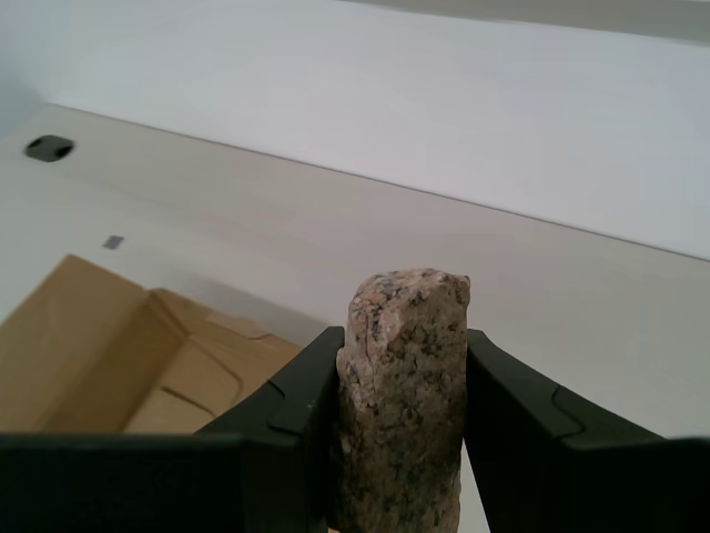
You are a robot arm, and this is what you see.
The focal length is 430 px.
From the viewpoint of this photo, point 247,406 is 6.5 centimetres away.
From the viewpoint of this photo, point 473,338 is 9.8 centimetres away.
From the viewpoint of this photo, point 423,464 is 8.1 centimetres away.
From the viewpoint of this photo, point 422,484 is 8.1 centimetres away.
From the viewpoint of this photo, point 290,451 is 5.2 centimetres away.
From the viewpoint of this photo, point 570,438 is 5.7 centimetres away.
